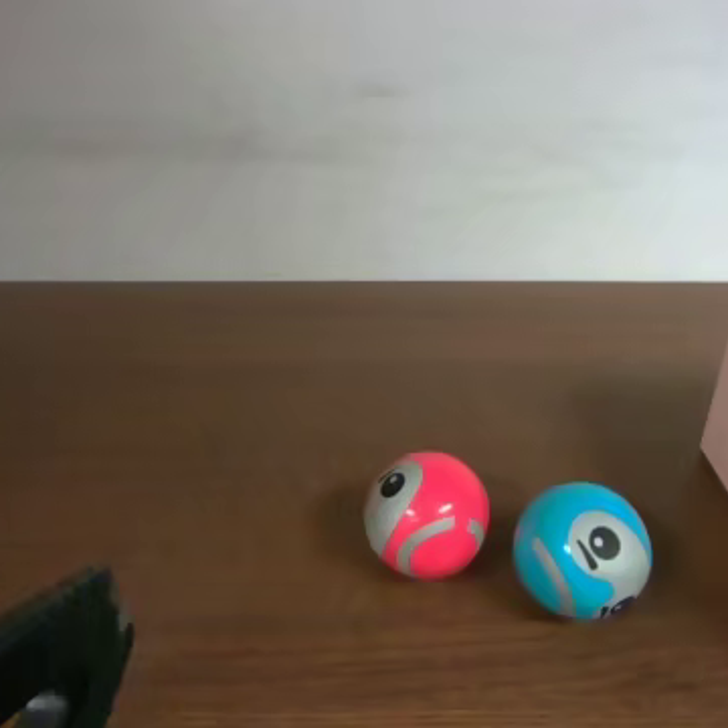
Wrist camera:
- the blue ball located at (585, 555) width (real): 56 mm
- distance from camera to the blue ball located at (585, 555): 266 mm
